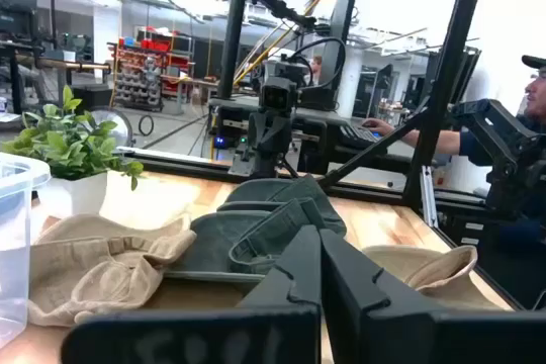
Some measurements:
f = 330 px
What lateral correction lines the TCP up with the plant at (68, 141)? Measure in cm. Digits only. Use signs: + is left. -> 30.4
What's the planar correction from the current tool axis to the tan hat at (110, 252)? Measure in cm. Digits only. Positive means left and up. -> (21.5, -13.9)
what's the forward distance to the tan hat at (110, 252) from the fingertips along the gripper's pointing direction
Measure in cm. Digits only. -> 22.2
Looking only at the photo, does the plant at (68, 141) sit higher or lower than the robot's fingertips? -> higher
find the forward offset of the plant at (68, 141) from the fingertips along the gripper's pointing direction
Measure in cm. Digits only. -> 32.2
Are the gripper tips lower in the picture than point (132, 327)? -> no
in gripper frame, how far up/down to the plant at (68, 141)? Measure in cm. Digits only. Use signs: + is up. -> -3.3
